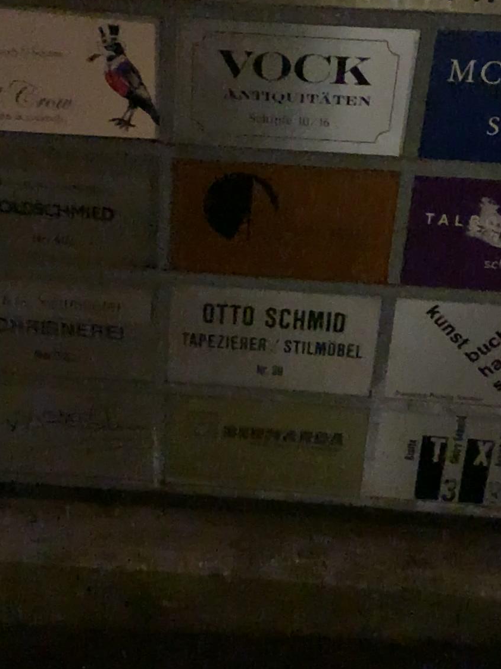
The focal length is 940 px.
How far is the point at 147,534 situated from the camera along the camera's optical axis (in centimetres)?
166

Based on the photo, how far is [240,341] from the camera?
150cm

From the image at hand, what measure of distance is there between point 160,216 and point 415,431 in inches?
21.6

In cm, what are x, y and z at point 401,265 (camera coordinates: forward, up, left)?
(143, 10, -23)

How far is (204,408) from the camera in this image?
157 centimetres

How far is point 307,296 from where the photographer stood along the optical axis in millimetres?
1459

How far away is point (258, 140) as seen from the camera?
4.43 ft

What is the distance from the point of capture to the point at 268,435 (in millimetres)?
1590

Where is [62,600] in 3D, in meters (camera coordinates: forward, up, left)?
(1.66, -0.45, 0.32)

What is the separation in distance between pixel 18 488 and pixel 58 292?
0.42 metres

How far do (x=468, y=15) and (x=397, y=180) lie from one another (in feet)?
0.82

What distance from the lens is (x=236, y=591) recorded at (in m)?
1.64

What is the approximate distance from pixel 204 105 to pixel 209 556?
2.46 ft

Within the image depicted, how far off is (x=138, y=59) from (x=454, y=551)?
0.98 metres

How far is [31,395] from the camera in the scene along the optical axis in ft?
5.16

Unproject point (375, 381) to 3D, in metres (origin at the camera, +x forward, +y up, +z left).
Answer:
(1.53, -0.07, -0.20)

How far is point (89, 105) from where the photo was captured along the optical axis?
4.37ft
